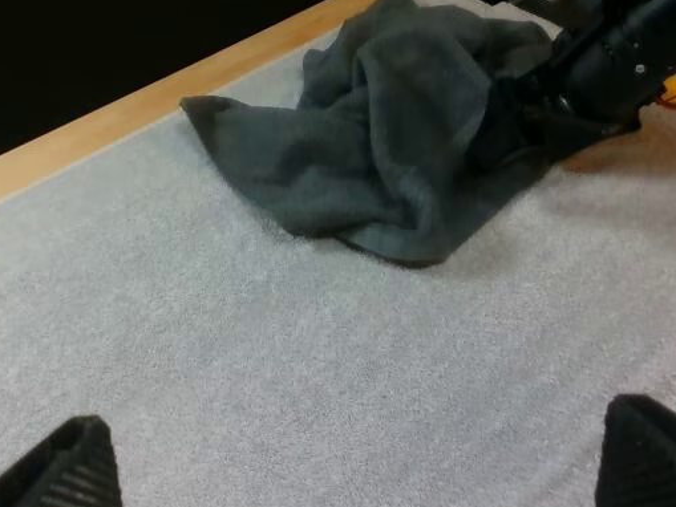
<question>Tell me how far into the scene the point at (640,244) sits, measured from the camera. Use m. No need to be exact. Use a full sentence.</question>
<answer>From where the picture was taken, the point at (640,244) is about 0.55m away.</answer>
<question>Quick one: the point at (650,11) nearer the lens than the point at (76,134)? Yes or no?</question>
<answer>yes</answer>
<question>From where the camera is, is the point at (553,402) the more distant one compared to the point at (502,174)? Yes or no?</question>
<answer>no</answer>
<question>which is nearer, the point at (37,189) or the point at (380,328)
Use a full sentence.</question>
<answer>Of the point at (37,189) and the point at (380,328), nearest the camera position is the point at (380,328).</answer>
<question>What distance is there between the point at (553,402) and the point at (650,11)? Use m. No need to be exact. Use a full sentence.</question>
<answer>Going straight from the point at (553,402) to the point at (650,11) covers 0.23m.</answer>
